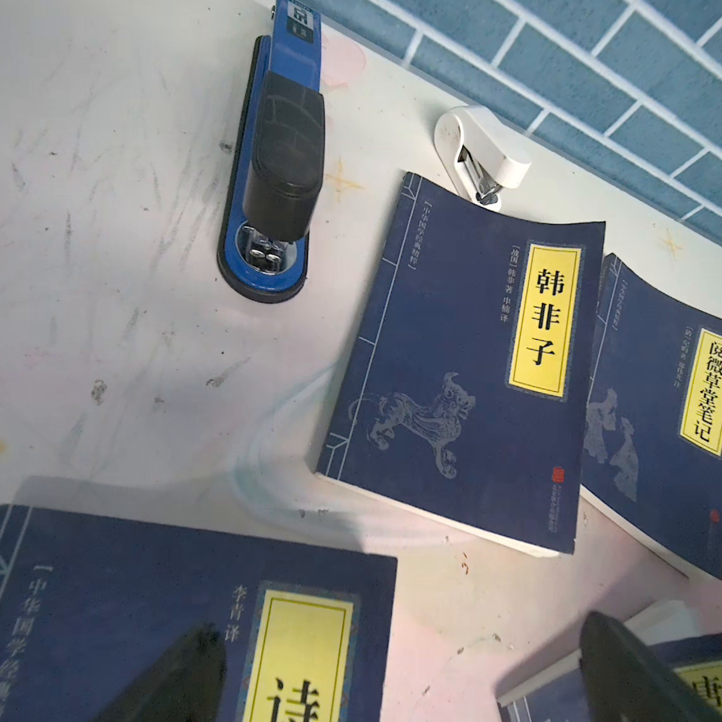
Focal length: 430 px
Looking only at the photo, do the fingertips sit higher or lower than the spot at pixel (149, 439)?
In the photo, the fingertips appear lower than the spot at pixel (149, 439).
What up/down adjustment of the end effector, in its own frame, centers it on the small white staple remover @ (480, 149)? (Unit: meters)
Shift 0.09 meters up.
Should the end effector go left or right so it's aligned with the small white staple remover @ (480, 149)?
Right, judging by the image.
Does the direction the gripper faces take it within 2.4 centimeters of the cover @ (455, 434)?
no
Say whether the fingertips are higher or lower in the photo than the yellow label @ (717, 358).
In the photo, the fingertips appear lower than the yellow label @ (717, 358).
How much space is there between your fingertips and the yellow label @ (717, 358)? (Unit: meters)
It's 0.32 meters.
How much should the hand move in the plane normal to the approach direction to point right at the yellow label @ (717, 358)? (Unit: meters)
The gripper should go 0.23 meters right and 0.04 meters down.
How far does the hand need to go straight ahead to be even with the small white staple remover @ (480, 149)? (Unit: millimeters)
Around 232 millimeters forward.
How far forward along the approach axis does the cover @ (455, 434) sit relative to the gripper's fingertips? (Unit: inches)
The cover @ (455, 434) is 5 inches ahead.
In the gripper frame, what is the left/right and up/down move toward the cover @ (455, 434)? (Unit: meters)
To line the gripper up with the cover @ (455, 434) in its own frame, it should move 0.03 meters right and 0.03 meters down.
